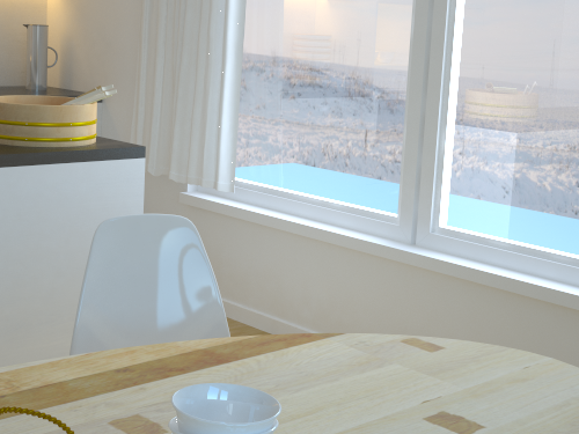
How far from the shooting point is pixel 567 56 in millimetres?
3553

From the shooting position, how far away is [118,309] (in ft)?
8.36

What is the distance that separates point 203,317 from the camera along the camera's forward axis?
262 centimetres

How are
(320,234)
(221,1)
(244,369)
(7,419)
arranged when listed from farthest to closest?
(221,1) > (320,234) > (244,369) > (7,419)

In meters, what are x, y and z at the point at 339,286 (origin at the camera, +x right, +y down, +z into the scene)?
(0.21, 0.29, 4.32)

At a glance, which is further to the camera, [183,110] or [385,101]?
[183,110]

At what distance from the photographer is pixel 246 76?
4.75 metres

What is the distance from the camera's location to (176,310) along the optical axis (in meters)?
2.61

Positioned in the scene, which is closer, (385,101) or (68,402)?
(68,402)

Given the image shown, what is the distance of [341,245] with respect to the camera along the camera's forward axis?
166 inches

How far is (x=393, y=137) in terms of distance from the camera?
4.15 metres

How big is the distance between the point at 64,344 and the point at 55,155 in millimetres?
637

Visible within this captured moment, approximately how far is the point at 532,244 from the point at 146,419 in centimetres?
230

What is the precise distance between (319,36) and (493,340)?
1.51 metres

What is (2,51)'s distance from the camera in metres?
5.64

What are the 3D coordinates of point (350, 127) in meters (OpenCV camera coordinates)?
(0.26, -0.38, 4.31)

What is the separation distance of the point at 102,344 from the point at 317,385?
763 millimetres

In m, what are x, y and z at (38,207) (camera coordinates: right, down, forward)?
(-0.80, -0.03, 3.24)

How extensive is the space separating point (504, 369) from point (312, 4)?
263cm

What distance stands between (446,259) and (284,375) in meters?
1.97

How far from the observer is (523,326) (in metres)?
3.68

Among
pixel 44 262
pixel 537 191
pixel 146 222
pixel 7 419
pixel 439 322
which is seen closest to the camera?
pixel 7 419

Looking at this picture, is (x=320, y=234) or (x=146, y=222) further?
(x=320, y=234)
